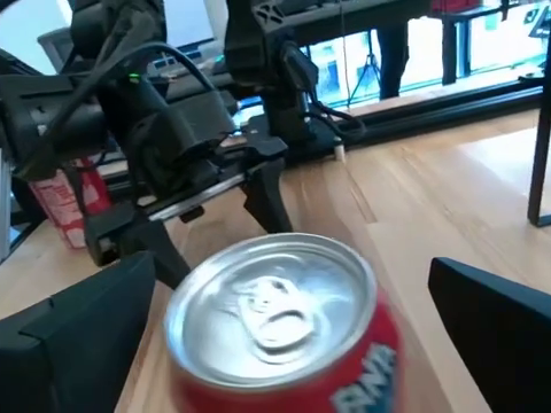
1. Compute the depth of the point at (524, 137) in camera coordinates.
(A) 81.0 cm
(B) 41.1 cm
(B)
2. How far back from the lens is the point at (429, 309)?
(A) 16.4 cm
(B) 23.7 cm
(B)
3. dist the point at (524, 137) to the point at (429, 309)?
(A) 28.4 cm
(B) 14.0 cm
(A)
